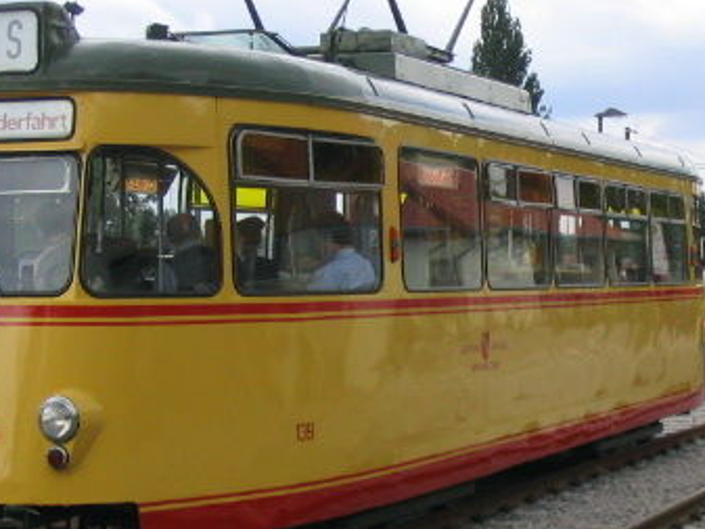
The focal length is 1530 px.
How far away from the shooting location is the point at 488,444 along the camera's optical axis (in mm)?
10670

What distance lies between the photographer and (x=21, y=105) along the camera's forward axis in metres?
8.17

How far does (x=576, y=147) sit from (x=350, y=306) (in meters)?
4.07

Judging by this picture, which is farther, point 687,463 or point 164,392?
point 687,463

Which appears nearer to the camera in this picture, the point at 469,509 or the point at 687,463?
the point at 469,509

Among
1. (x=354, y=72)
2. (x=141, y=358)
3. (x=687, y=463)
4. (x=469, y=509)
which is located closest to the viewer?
(x=141, y=358)

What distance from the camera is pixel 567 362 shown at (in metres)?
12.1

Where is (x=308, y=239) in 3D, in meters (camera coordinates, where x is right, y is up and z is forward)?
(-0.25, 0.14, 8.70)

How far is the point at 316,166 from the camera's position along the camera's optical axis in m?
8.79

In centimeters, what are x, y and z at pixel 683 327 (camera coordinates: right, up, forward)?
(333, -63, 1524)

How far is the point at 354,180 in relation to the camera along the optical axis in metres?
9.05

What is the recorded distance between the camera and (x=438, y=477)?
9996mm

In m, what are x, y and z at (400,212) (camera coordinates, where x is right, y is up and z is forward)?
(0.30, 0.32, 9.47)

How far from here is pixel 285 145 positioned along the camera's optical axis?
28.2 feet

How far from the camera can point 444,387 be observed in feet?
32.8

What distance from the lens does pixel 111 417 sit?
780 cm

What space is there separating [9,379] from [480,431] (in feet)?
12.4

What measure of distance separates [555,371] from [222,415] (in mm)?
4313

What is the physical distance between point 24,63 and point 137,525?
2.48 metres

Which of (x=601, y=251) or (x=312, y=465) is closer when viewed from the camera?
(x=312, y=465)

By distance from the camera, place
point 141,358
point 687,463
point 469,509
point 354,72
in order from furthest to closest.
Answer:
point 687,463
point 469,509
point 354,72
point 141,358

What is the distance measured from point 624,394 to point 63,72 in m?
7.01

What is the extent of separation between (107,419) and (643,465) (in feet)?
24.5
